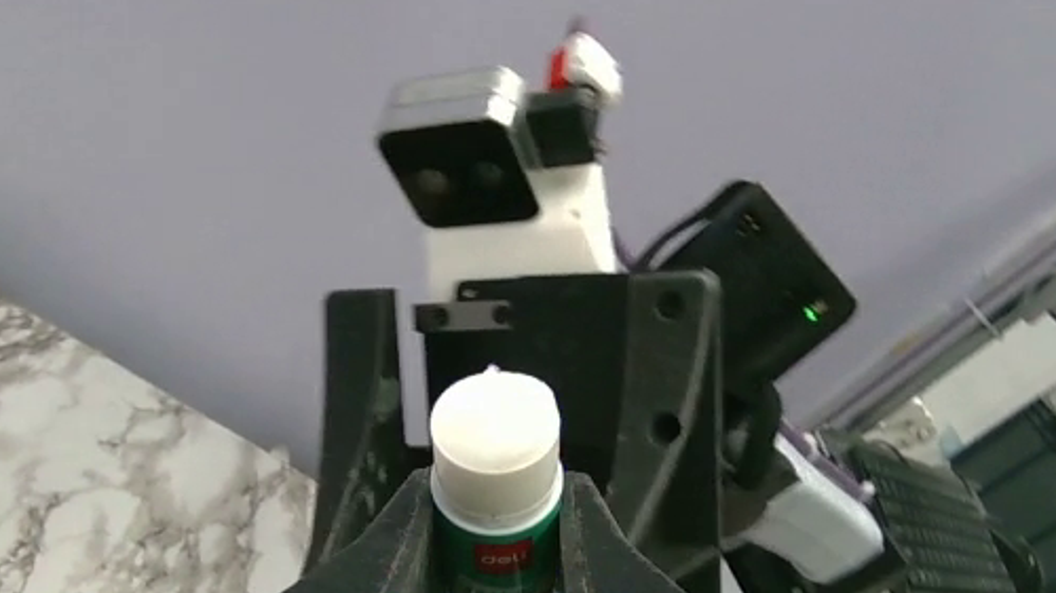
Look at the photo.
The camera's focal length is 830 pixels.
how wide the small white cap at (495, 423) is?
17 millimeters
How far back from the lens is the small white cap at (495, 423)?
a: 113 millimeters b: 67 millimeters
a
